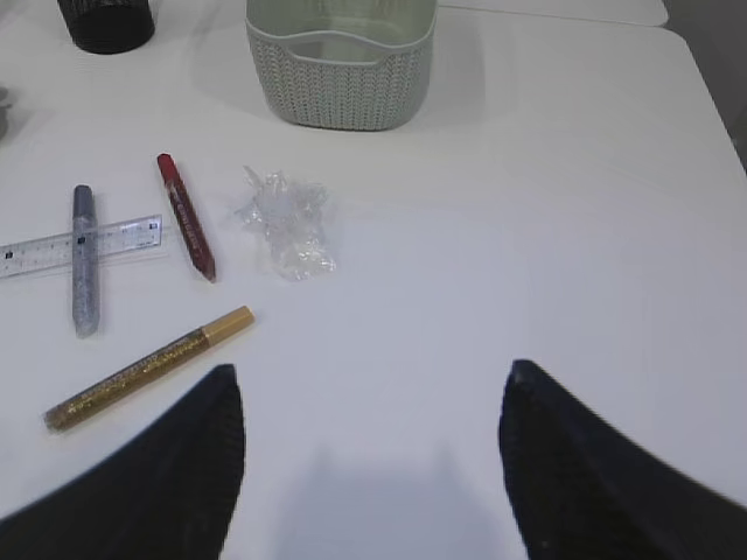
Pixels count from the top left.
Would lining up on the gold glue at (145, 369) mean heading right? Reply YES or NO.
NO
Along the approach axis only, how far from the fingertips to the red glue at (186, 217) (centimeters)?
29.8 centimeters
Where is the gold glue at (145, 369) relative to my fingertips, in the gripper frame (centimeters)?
left by 13.3 centimeters, down by 13.2 centimeters and forward by 19.3 centimeters
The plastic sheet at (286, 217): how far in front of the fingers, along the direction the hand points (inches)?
12.5 inches
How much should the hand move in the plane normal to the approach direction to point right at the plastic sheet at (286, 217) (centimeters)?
left by 5.9 centimeters and down by 8.1 centimeters
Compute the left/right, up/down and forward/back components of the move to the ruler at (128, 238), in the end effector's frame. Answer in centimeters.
left by 16.2 centimeters, down by 7.9 centimeters and forward by 27.2 centimeters
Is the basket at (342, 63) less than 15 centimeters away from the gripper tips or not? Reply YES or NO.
NO
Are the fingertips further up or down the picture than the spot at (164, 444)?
up
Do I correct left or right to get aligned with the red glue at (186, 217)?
left
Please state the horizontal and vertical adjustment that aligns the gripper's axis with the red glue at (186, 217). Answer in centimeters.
left by 12.9 centimeters and down by 7.3 centimeters
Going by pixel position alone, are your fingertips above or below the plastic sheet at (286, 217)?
below
